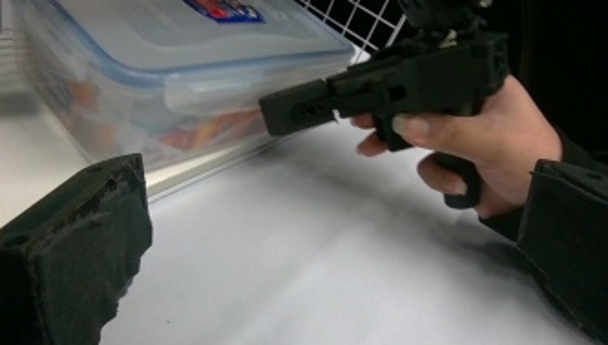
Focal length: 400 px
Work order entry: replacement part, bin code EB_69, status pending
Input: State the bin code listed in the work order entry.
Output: EB_69
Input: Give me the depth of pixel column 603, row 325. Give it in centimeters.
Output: 7.2
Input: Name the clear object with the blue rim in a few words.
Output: A plastic storage container
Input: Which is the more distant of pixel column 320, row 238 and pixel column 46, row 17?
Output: pixel column 320, row 238
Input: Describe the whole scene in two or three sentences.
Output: A hand in a dark sleeve holds a black gun-shaped device over a white surface. Behind it on the left is a clear plastic container with a blue-edged lid, with white wire mesh in the background. Two dark gripper jaws show at the left and right edges of the view.
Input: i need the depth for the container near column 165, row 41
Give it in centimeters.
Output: 19.4
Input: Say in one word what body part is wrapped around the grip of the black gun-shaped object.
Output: Hand
